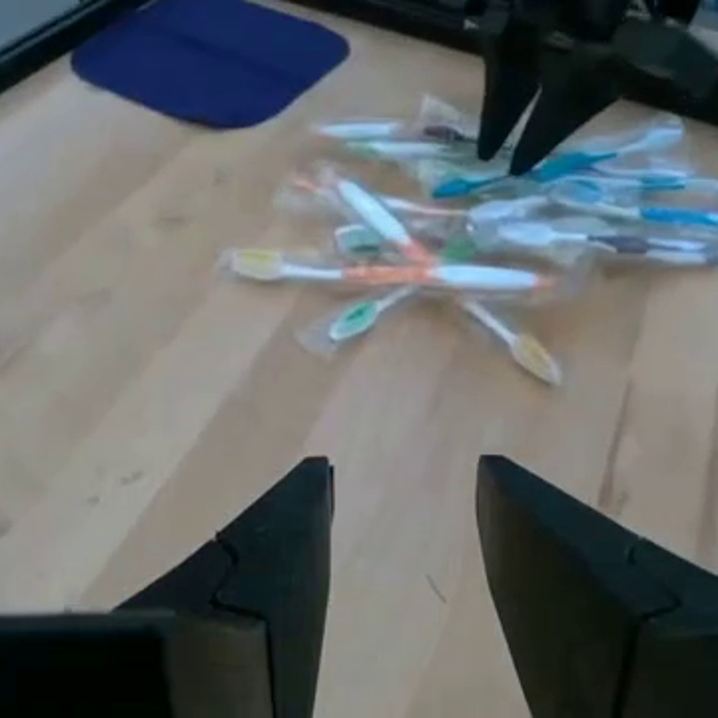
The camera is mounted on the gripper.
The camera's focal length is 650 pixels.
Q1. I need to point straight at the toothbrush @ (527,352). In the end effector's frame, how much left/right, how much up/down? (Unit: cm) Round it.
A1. The alignment correction needed for the toothbrush @ (527,352) in gripper coordinates is 9 centimeters to the right and 6 centimeters down.

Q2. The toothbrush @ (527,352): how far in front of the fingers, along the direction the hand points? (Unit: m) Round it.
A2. In the gripper's forward direction, the gap from the tips to the toothbrush @ (527,352) measures 0.24 meters.

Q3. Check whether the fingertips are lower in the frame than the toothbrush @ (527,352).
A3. Yes.

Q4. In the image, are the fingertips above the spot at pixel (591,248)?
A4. No.

